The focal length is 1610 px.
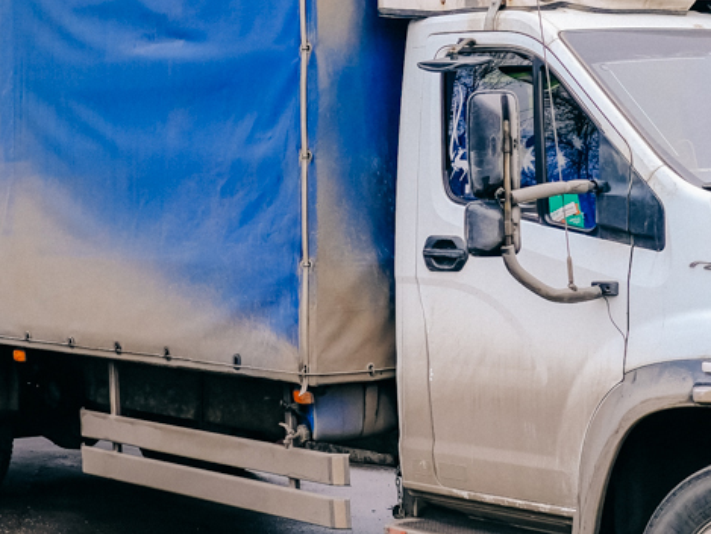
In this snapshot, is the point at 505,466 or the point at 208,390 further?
the point at 208,390

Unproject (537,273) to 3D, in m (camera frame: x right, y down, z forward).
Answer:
(0.63, 0.02, 5.58)

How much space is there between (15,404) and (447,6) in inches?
152

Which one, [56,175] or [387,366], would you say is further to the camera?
[56,175]

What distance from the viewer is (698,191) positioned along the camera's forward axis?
5161 mm

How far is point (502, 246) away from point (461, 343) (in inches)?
22.3

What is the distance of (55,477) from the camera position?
10164 millimetres

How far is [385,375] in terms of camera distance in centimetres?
620

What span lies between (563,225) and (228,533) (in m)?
3.48

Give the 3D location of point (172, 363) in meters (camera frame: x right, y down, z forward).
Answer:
(-0.75, 0.39, 6.73)

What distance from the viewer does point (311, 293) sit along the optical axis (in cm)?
604

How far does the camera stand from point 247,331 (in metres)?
6.33

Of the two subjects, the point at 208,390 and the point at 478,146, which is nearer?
the point at 478,146

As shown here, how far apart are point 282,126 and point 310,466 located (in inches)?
51.2

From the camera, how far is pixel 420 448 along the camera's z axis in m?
6.11

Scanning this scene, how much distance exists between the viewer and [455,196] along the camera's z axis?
586 cm

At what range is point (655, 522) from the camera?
17.2 feet

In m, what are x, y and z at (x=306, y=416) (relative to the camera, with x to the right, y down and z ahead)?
(-0.18, 0.57, 6.29)

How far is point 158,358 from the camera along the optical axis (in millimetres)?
6803

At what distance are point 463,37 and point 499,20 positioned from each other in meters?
0.16

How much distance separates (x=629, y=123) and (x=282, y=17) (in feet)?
4.81
